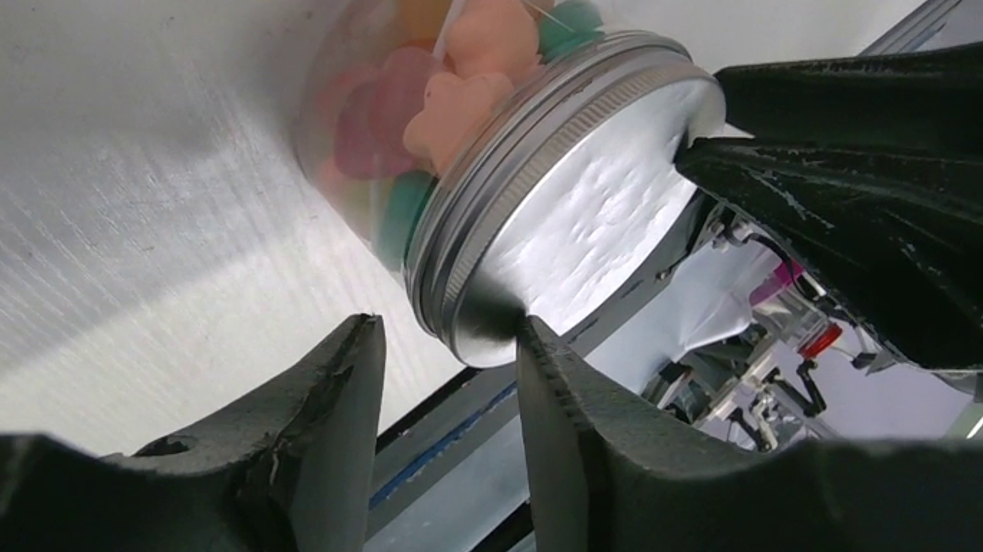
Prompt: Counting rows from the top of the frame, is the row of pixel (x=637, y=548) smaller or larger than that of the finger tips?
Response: Larger.

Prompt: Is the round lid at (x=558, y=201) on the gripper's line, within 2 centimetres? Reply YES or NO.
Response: NO.

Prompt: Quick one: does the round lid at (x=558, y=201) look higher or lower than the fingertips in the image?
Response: Higher.

